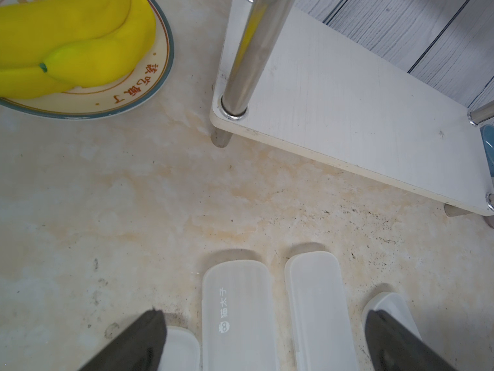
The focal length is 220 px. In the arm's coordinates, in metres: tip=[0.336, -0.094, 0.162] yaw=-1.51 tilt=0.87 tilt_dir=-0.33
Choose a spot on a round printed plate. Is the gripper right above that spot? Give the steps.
Round printed plate: at (81, 103)
Going straight down, the gripper lands at: (202, 290)
Gap right in the picture ≈ -0.130 m
Gap up in the picture ≈ 0.163 m
Picture right, in the arm's axes = (cos(yaw), sin(yaw)) = (cos(-1.51), sin(-1.51)) = (0.061, -0.998)
Picture up, in the arm's axes = (-sin(yaw), cos(yaw)) = (0.998, 0.061)
Move = gap right * picture right + gap up * picture up = -0.130 * (0.061, -0.998) + 0.163 * (0.998, 0.061) = (0.155, 0.140) m
Goal = tip + move = (0.336, -0.094) + (0.155, 0.140) = (0.491, 0.046) m
Distance to move = sqrt(0.155^2 + 0.140^2) = 0.209 m
Lined up (within 0.02 m)? 0.209 >= 0.02, so no
